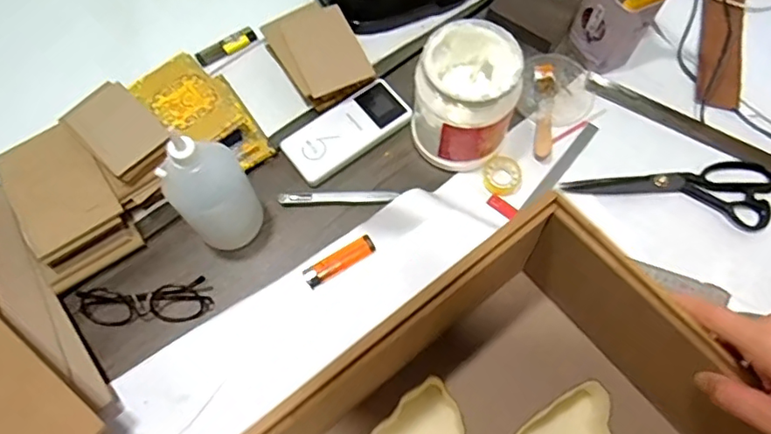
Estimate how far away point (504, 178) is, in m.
0.653
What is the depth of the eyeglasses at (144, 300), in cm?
60.6
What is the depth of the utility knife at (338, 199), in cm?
65.9
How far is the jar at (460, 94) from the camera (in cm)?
62.2
